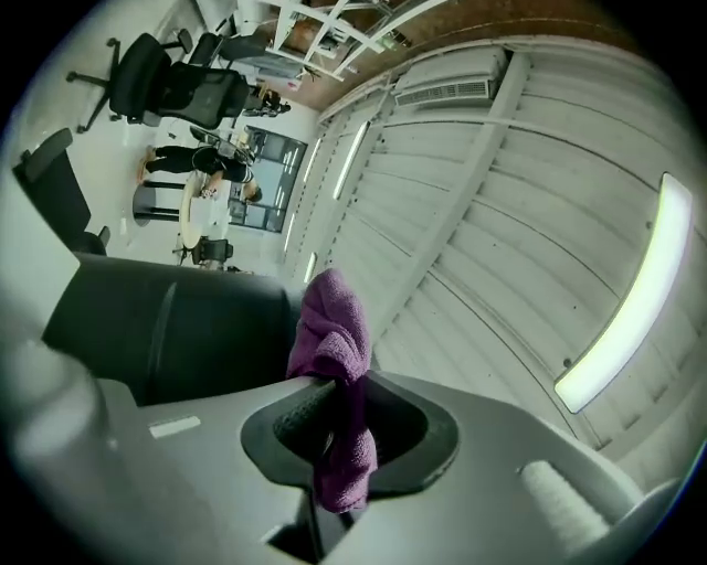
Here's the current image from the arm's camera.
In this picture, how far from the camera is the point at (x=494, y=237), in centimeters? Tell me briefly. 95.7 cm.
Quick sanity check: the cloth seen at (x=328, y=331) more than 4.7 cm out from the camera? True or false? True
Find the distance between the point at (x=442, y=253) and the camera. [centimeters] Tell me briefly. Looks like 130.6 cm.
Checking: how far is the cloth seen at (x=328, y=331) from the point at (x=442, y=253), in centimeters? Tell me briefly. Straight line: 145.7 cm.
